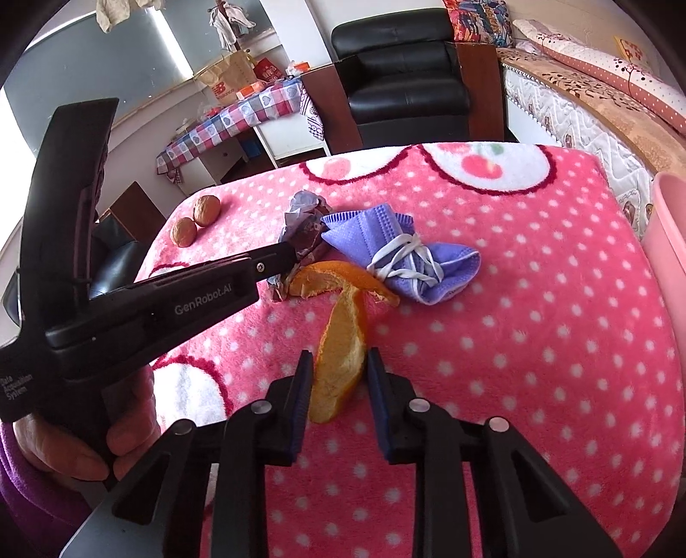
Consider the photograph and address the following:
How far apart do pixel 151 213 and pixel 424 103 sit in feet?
4.129

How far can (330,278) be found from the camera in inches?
5.59

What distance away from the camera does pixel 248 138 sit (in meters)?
1.726

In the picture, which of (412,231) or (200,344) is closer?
(412,231)

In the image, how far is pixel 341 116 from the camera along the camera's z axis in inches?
41.75

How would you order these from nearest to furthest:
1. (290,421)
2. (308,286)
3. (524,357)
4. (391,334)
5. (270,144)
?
(290,421) < (524,357) < (391,334) < (308,286) < (270,144)

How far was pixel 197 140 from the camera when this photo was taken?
128.2cm

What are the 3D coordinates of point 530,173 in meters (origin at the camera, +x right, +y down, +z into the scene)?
(0.150, -0.094, 0.154)

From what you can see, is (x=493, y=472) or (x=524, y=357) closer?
(x=493, y=472)

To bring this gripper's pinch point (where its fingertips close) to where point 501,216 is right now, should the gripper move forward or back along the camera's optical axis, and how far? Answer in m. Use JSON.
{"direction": "forward", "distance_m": 0.019}

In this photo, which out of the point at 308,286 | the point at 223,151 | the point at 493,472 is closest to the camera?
the point at 493,472

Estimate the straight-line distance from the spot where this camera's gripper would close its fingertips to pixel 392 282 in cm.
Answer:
4.8

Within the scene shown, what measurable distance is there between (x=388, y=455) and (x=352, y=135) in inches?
53.29

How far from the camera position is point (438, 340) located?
0.121 meters

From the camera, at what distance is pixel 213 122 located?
118.0 cm

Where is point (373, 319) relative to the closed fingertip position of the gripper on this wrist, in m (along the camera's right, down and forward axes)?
(0.016, -0.022, 0.010)

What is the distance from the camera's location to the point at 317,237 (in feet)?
0.557

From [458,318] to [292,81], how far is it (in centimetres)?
135.9

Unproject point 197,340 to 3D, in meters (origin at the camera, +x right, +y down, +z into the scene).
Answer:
(-0.107, 0.036, 0.173)

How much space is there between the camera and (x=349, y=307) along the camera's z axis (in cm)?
12.9

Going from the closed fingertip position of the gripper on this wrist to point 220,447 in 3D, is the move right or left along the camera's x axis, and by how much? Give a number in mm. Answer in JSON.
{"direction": "left", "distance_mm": 37}

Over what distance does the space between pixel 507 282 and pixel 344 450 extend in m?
0.120

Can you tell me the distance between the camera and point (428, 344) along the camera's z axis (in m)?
0.122

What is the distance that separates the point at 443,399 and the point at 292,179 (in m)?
0.233

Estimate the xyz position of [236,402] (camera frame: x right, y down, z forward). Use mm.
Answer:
(-60, 64, 135)

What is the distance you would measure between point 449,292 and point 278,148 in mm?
1552

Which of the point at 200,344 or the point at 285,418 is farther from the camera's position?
the point at 200,344
